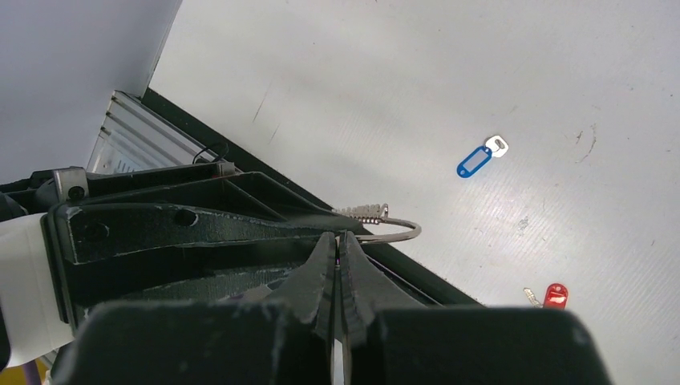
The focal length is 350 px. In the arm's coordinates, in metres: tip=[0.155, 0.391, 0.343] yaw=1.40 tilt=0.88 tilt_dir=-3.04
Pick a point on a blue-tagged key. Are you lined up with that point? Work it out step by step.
Blue-tagged key: pixel (494, 148)
Going straight down, the gripper lands at: (415, 199)
Gap right in the picture ≈ 0.095 m
Gap up in the picture ≈ 0.063 m
Picture right, in the arm's axes = (cos(yaw), sin(yaw)) = (cos(1.40), sin(1.40)) = (0.170, 0.985)
Picture up, in the arm's axes = (-sin(yaw), cos(yaw)) = (-0.985, 0.170)
Move = gap right × picture right + gap up × picture up = 0.095 × (0.170, 0.985) + 0.063 × (-0.985, 0.170) = (-0.046, 0.104) m
New position = tip + move = (0.155, 0.391) + (-0.046, 0.104) = (0.109, 0.495) m
Length of the move = √((-0.046)² + 0.104²) = 0.114 m
Lined up (within 0.02 m)? 0.114 ≥ 0.02, so no
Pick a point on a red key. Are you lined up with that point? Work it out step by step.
Red key: pixel (556, 293)
Going straight down, the gripper lands at: (415, 199)
Gap right in the picture ≈ 0.168 m
Gap up in the picture ≈ -0.113 m
Picture right, in the arm's axes = (cos(yaw), sin(yaw)) = (cos(1.40), sin(1.40)) = (0.170, 0.985)
Picture up, in the arm's axes = (-sin(yaw), cos(yaw)) = (-0.985, 0.170)
Move = gap right × picture right + gap up × picture up = 0.168 × (0.170, 0.985) + (-0.113) × (-0.985, 0.170) = (0.140, 0.146) m
New position = tip + move = (0.155, 0.391) + (0.140, 0.146) = (0.295, 0.537) m
Length of the move = √(0.140² + 0.146²) = 0.202 m
Lined up (within 0.02 m)? 0.202 ≥ 0.02, so no
